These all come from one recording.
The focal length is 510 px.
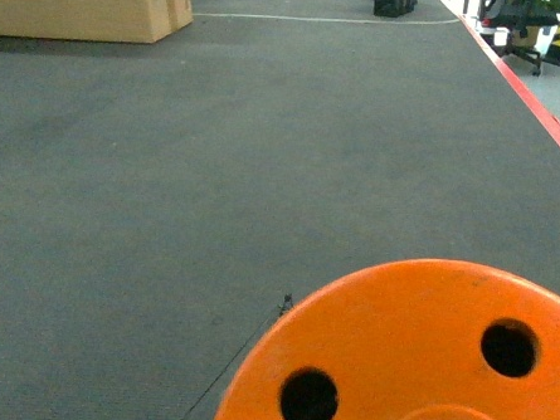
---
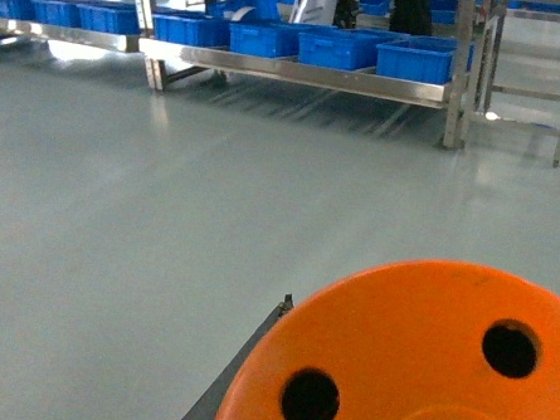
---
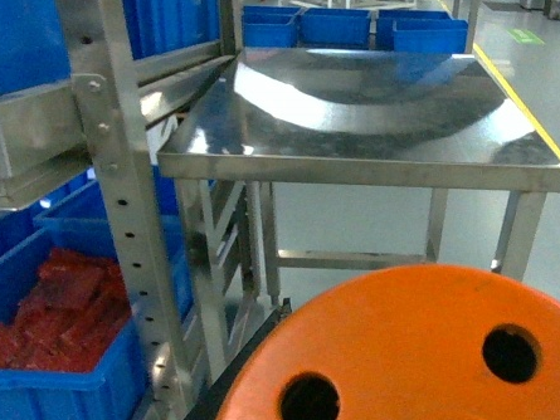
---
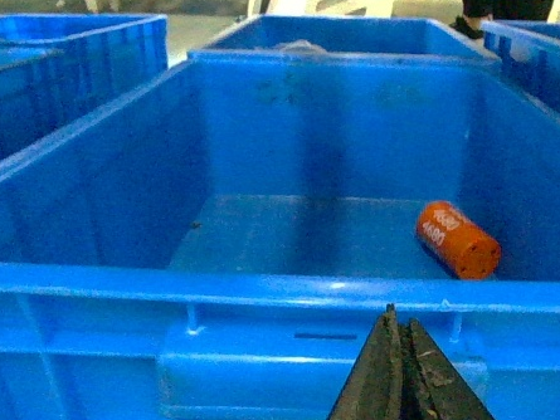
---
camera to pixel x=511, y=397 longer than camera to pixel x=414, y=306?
Yes.
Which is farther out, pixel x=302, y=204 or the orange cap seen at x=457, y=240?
Pixel x=302, y=204.
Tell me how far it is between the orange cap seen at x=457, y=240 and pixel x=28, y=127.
44 cm.
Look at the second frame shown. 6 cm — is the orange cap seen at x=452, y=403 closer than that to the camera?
No.
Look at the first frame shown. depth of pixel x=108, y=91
91 cm.
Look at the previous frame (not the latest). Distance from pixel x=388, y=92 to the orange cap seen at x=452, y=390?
90 cm.
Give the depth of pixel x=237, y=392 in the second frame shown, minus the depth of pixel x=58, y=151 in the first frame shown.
-62 cm.
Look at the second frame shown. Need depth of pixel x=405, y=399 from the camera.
8 cm.
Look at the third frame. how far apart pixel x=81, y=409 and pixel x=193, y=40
76 cm.
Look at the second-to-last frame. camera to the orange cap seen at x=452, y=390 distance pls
7 cm.
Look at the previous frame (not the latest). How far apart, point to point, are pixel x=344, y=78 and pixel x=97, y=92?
56 cm.
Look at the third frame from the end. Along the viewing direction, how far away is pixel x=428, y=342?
8 cm.
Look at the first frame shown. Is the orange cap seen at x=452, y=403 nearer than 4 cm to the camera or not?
No.
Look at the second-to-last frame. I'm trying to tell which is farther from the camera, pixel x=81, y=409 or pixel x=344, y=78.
Pixel x=344, y=78.
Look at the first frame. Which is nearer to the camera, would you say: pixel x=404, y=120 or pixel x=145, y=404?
Pixel x=145, y=404.
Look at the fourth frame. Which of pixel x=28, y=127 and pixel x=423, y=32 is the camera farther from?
Pixel x=423, y=32.
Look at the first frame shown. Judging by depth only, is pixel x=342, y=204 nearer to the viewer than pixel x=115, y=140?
Yes.
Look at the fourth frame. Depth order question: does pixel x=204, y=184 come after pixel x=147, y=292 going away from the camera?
Yes.
